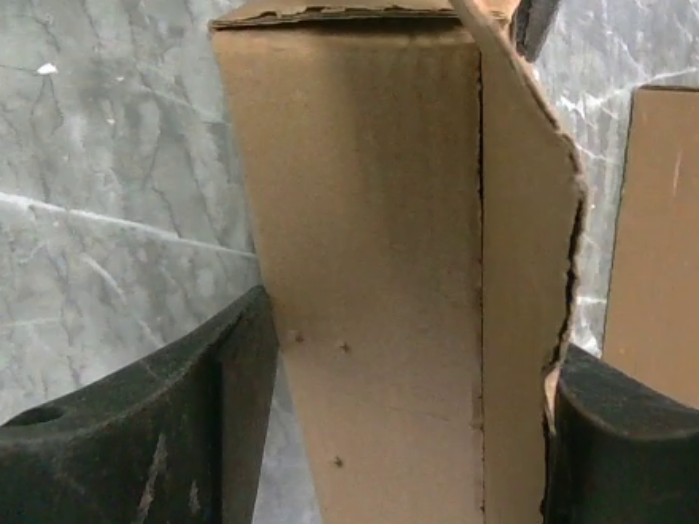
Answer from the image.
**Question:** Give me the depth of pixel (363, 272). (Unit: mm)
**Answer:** About 122 millimeters from the camera.

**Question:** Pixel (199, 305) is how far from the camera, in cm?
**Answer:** The camera is 21.8 centimeters from pixel (199, 305).

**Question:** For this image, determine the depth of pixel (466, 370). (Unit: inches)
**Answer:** Pixel (466, 370) sits about 4.9 inches away.

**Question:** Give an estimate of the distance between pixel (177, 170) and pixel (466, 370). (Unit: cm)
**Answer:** ~12.1 centimeters

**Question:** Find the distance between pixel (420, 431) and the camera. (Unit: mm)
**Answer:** 138 millimeters, roughly.

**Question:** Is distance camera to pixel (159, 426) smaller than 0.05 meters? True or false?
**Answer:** false

